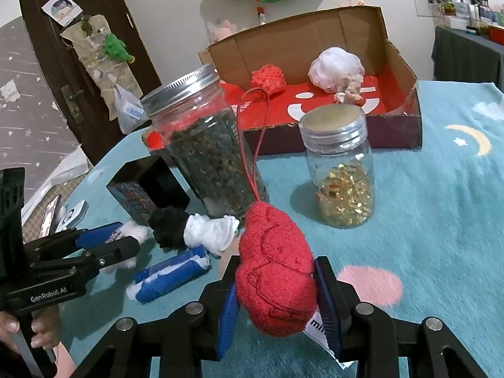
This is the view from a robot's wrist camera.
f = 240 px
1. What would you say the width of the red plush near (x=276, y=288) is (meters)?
0.036 m.
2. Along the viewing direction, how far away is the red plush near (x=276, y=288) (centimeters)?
9.6 cm.
